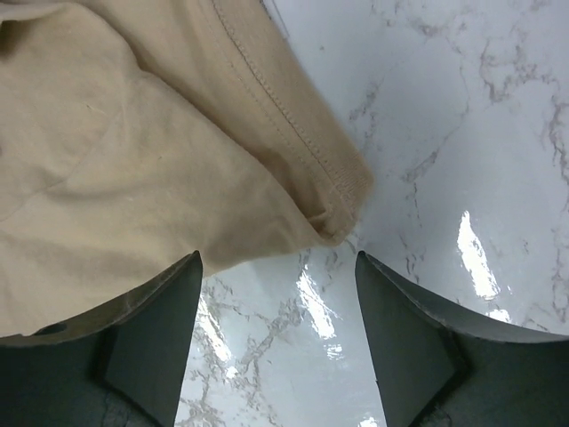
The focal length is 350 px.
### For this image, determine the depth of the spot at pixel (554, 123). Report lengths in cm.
12.0 centimeters.

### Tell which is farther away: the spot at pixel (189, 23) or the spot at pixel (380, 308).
The spot at pixel (189, 23).

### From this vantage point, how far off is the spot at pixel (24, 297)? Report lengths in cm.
22.6 centimeters.

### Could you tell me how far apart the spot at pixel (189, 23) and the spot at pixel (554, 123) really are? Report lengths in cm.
15.0 centimeters.

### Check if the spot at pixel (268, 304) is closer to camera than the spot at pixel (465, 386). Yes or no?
No.

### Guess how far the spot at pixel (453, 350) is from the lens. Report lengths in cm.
6.5 centimeters.

